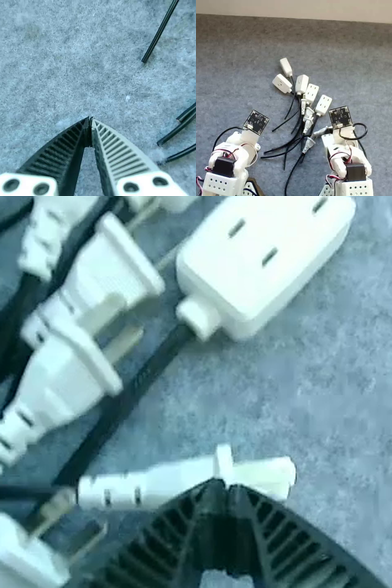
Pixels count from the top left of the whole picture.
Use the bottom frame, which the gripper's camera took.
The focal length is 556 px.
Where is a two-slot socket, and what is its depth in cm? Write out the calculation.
Position in the image: (263, 242)
Edge pixels: (215, 210), (300, 289)
Apparent size = √((300 − 215)² + (289 − 210)²) = 116 px
Physical size ≈ 3.1 cm
Depth = focal length × physical size / apparent size = 556 × 3.1 / 116 = 14.9 cm
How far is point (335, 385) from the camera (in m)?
0.16
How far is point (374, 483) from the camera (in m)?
0.15
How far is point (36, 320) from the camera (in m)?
0.14
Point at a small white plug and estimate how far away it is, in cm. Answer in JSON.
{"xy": [183, 479], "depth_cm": 13.0}
